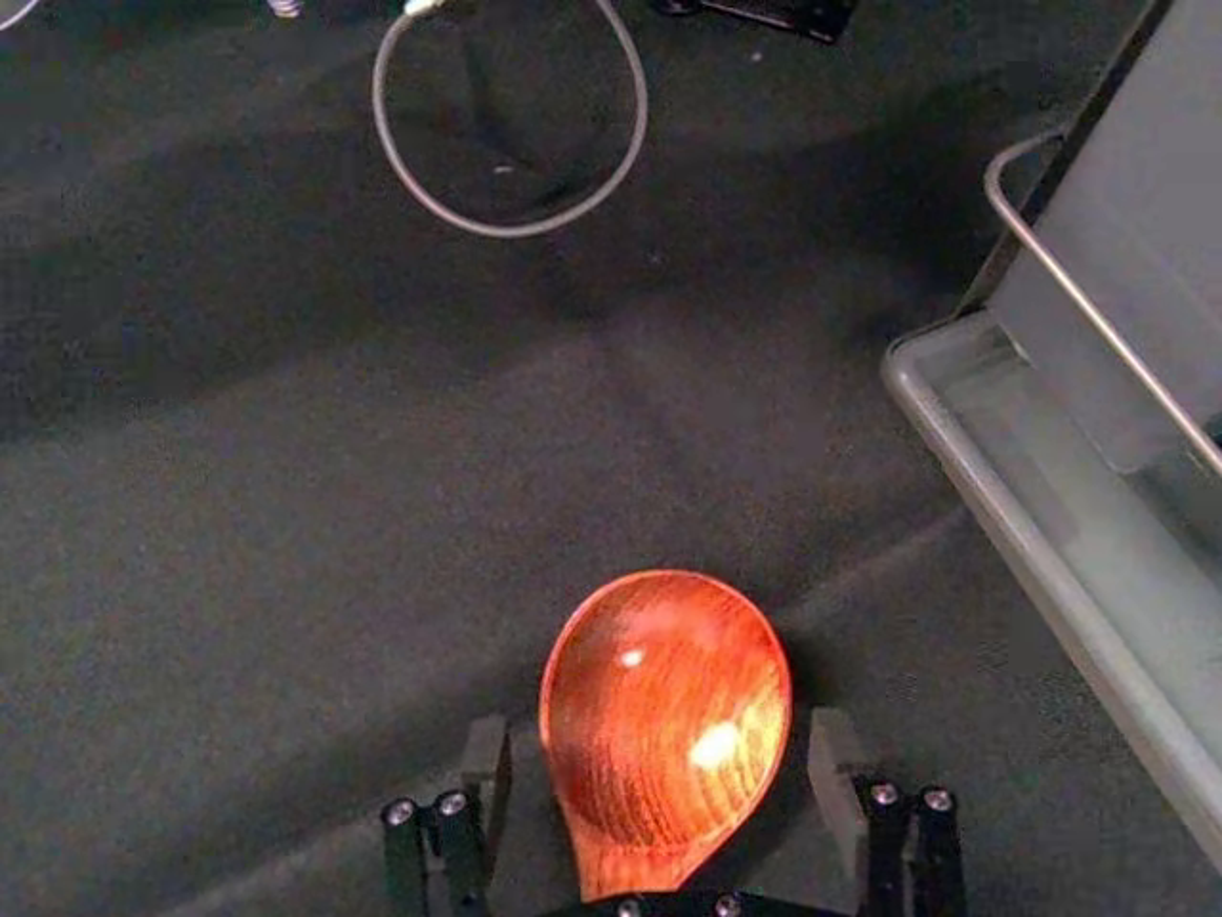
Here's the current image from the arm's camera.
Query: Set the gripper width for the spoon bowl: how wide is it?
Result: Approx. 2.4 inches
